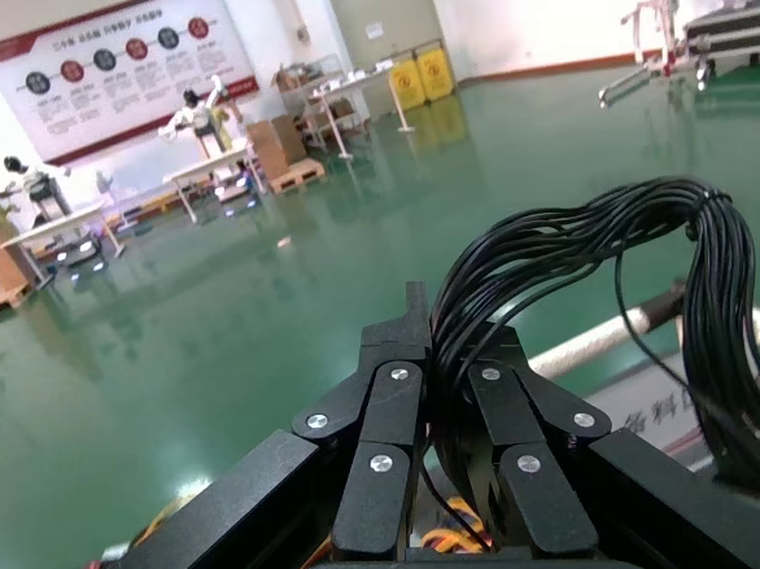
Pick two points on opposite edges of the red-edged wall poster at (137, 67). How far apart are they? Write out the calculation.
Physical size ≈ 381.6 cm
Endpoints: (10, 106), (239, 37)
Size in pixels = √((239 - 10)² + (106 - 37)²) = 239 px
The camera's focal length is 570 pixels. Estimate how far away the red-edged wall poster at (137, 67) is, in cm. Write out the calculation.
Distance from the camera = focal length × physical size / size in pixels = 570 × 381.6 / 239 = 910.1 cm
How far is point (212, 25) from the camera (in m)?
9.767
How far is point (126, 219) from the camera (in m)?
9.324
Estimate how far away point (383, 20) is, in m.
10.577
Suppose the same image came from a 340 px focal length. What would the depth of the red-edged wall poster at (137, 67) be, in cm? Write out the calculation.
Distance from the camera = focal length × physical size / size in pixels = 340 × 381.6 / 239 = 542.9 cm
